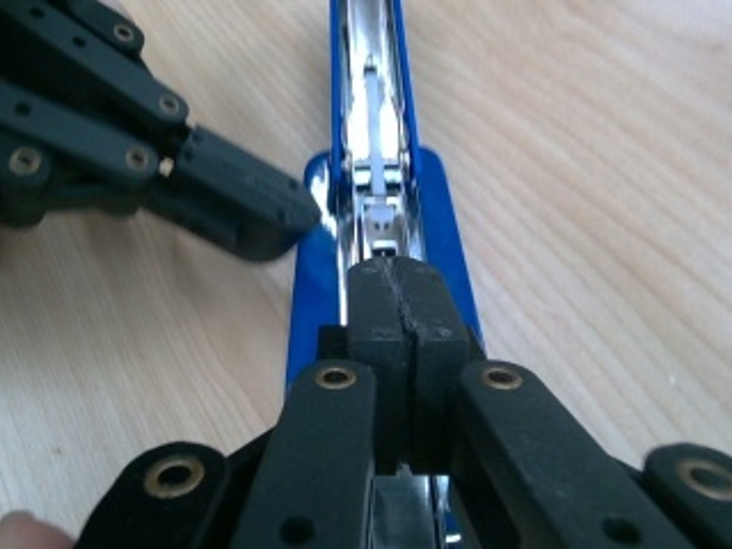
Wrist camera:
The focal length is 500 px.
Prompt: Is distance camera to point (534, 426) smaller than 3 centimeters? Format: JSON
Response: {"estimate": false}

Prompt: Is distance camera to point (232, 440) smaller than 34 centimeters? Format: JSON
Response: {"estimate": true}

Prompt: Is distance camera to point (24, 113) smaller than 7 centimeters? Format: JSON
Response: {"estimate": false}

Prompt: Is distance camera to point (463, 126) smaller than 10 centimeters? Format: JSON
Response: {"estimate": false}

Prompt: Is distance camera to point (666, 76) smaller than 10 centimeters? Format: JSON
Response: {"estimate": false}

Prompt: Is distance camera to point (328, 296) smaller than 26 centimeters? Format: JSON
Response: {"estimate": true}

